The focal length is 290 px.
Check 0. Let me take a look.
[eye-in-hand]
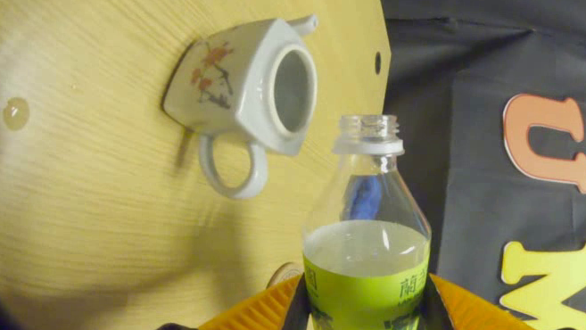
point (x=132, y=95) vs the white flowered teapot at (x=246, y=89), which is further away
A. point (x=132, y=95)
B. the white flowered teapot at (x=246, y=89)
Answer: A. point (x=132, y=95)
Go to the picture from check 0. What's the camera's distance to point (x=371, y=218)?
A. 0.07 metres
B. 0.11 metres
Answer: B. 0.11 metres
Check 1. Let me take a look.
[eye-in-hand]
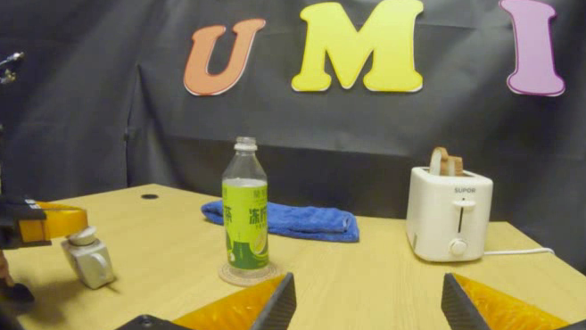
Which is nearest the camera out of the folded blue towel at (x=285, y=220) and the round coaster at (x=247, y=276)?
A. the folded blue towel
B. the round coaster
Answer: B. the round coaster
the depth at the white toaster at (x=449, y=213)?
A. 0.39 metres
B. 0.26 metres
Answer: A. 0.39 metres
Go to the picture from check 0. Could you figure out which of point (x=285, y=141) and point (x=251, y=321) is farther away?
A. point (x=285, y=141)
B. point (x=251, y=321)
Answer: A. point (x=285, y=141)
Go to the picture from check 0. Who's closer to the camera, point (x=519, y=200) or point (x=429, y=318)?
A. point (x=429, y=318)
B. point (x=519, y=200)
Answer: A. point (x=429, y=318)
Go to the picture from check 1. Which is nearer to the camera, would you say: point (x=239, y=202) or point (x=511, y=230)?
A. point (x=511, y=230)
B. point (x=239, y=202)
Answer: B. point (x=239, y=202)
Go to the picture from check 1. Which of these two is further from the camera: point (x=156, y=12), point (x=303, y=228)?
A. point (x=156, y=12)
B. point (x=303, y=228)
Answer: A. point (x=156, y=12)
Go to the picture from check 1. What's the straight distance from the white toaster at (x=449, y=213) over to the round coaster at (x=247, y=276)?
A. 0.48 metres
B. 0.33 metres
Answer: B. 0.33 metres
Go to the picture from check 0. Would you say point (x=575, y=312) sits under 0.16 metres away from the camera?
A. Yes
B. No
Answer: B. No
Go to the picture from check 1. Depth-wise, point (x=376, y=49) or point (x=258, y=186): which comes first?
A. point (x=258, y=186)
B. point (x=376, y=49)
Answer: A. point (x=258, y=186)
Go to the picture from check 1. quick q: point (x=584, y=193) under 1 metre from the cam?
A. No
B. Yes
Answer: B. Yes
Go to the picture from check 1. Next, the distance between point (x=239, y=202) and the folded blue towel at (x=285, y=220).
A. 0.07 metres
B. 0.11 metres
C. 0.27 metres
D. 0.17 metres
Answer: C. 0.27 metres
